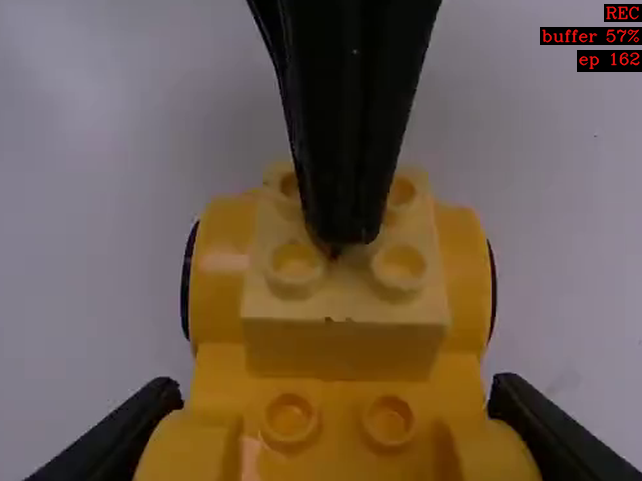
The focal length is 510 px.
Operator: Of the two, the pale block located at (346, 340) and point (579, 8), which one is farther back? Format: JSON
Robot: {"estimate": "point (579, 8)"}
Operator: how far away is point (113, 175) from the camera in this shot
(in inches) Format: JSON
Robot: {"estimate_in": 6.0}
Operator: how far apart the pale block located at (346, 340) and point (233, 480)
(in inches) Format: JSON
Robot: {"estimate_in": 1.0}
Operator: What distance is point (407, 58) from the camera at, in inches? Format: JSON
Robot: {"estimate_in": 2.7}
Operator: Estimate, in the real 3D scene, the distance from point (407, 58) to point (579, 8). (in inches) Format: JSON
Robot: {"estimate_in": 8.4}
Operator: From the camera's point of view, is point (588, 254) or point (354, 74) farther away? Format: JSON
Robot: {"estimate": "point (588, 254)"}
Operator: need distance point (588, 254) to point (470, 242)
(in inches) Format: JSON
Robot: {"estimate_in": 2.6}
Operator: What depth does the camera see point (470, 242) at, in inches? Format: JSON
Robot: {"estimate_in": 3.5}
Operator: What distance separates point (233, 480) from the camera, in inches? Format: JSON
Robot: {"estimate_in": 2.7}
